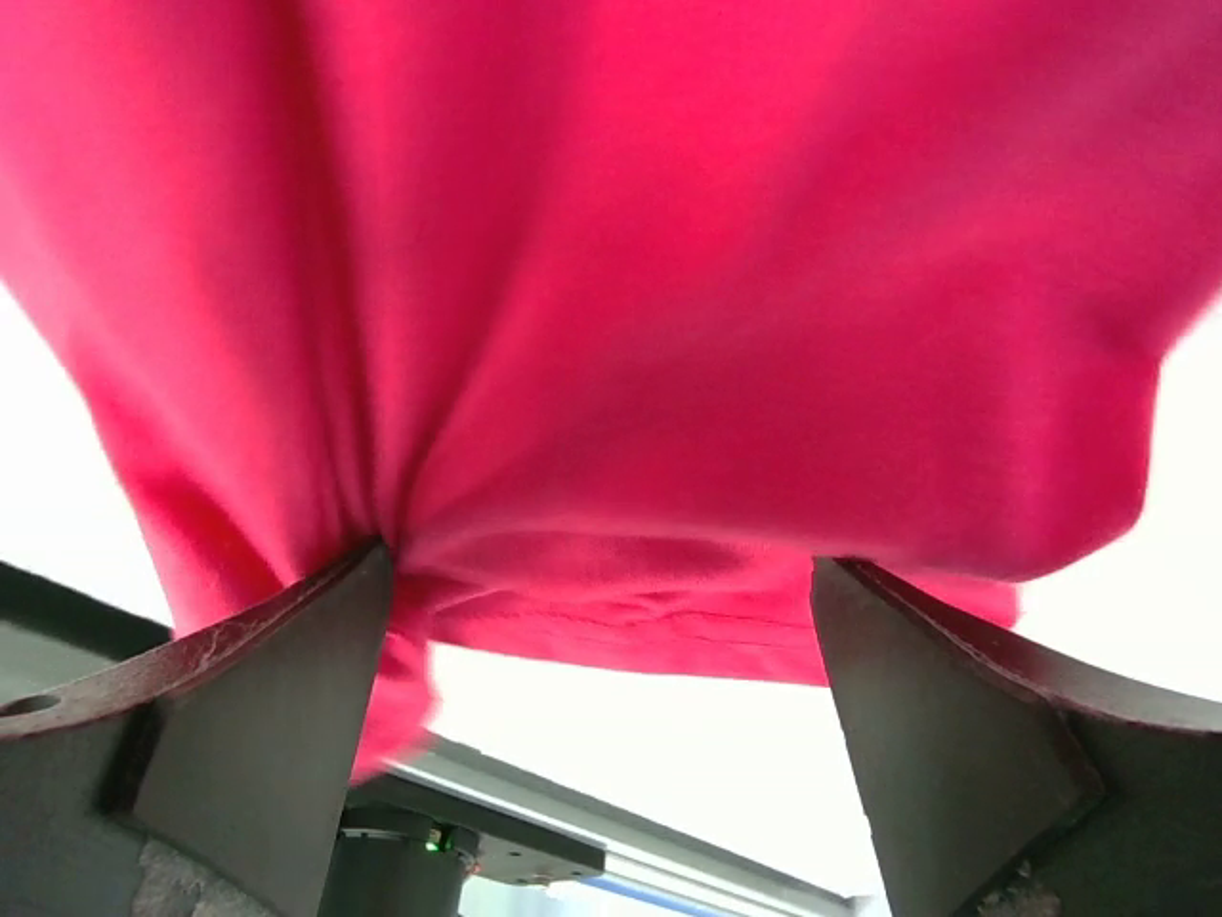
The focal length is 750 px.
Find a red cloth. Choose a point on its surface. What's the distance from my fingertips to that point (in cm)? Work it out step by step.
Where the fingertips would meet: pixel (597, 564), depth ≈ 14.9 cm
Red cloth: pixel (625, 306), depth ≈ 10.9 cm
Forward = object depth - fingertip depth = 10.9 - 14.9 = -4.0 cm
Right of the fingertips ≈ 0.5 cm
Down from the fingertips ≈ -4.3 cm
Straight-line distance = √(forward² + right² + down²) = √((-4.0)² + 0.5² + (-4.3)²) = 5.9 cm
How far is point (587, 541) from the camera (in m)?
0.14
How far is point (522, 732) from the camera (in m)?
0.25
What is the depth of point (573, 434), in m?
0.12
